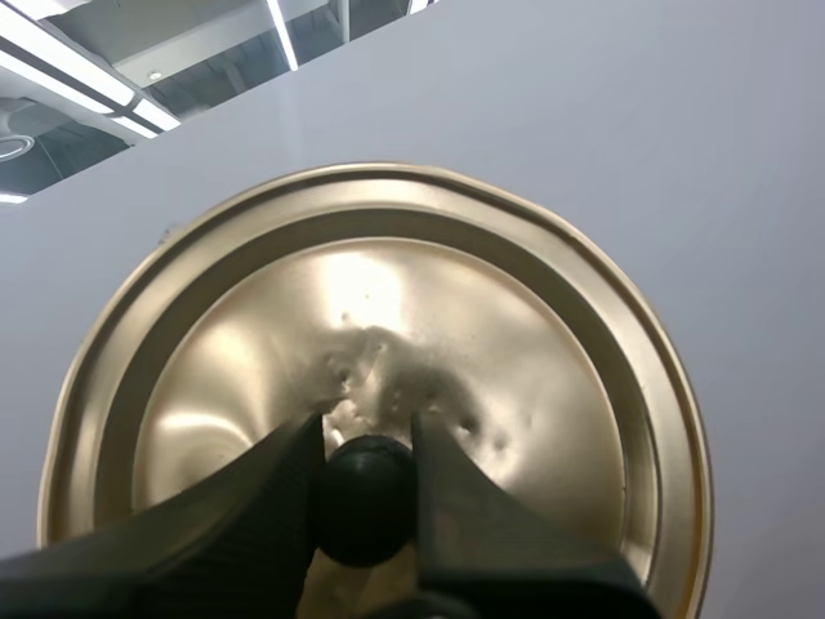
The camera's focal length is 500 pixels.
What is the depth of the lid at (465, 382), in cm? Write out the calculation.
Actual size: about 15.9 cm
Endpoints: (88, 338), (696, 409)
Apparent size = sqrt((696 - 88)^2 + (409 - 338)^2) = 612 px
Depth = focal length * actual size / apparent size = 500 * 15.9 / 612 = 13.0 cm
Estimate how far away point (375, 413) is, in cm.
13.8
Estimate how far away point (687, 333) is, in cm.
39.2
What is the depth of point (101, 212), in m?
0.37
